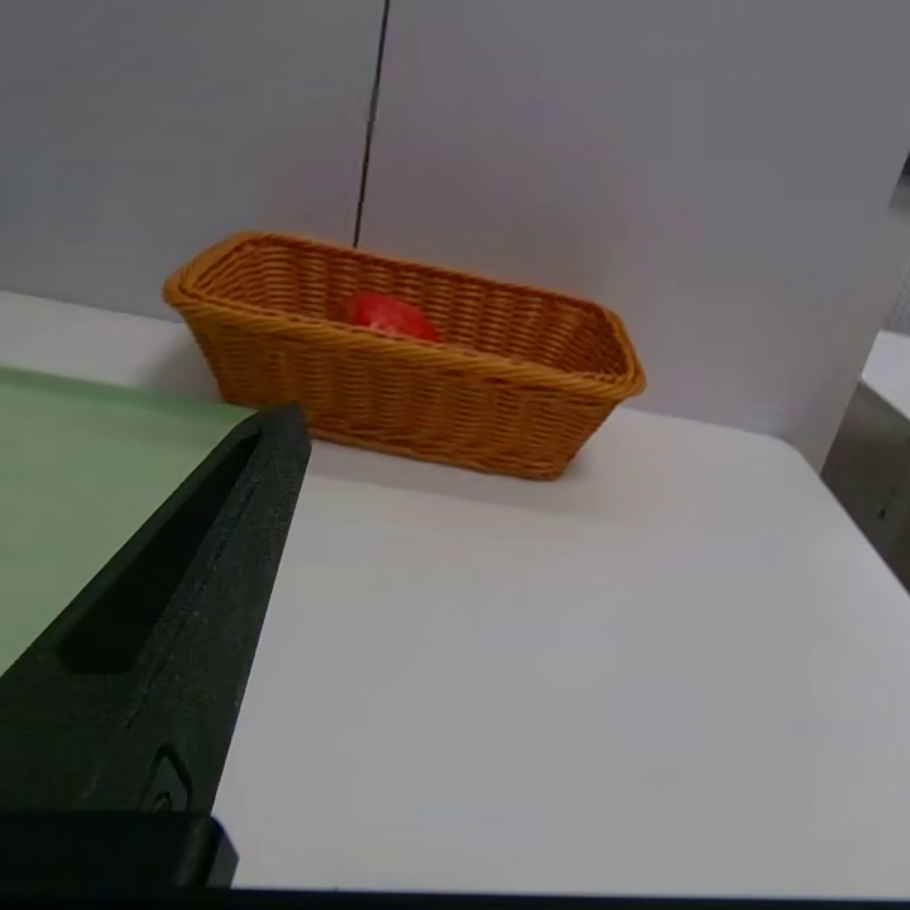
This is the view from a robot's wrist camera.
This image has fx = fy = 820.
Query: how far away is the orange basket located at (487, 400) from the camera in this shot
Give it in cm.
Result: approximately 49.5 cm
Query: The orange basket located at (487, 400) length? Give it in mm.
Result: approximately 255 mm
